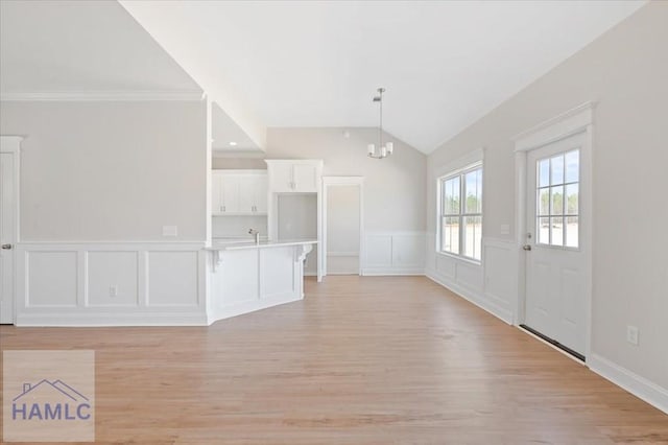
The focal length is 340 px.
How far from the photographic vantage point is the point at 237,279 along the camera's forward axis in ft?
14.6

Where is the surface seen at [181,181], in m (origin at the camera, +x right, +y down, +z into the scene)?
(-1.78, -0.48, 3.96)

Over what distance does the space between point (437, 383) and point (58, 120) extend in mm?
4779

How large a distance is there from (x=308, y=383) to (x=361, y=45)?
3.29 metres

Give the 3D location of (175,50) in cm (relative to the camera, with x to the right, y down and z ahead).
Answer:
(-146, -159, 315)

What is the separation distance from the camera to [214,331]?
3.75 m

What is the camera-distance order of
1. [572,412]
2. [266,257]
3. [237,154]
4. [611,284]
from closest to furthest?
[572,412] < [611,284] < [266,257] < [237,154]

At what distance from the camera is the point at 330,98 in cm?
552

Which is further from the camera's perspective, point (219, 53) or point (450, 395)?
point (219, 53)

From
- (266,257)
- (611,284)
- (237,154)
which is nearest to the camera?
(611,284)

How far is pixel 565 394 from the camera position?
7.83ft

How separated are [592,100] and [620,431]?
7.72 ft

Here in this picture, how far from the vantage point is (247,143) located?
662 cm

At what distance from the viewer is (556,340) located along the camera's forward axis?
3.30m

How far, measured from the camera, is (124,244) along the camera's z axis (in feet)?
12.8

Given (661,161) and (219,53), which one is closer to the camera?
(661,161)

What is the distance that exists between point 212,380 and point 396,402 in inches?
54.4

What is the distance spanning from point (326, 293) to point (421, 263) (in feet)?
9.09

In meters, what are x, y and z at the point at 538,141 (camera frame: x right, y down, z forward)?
(2.06, -0.82, 3.45)

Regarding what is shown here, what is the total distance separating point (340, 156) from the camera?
745 cm

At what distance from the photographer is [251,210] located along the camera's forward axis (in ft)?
23.7

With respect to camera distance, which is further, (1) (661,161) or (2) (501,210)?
(2) (501,210)

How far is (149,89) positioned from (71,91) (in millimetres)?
884
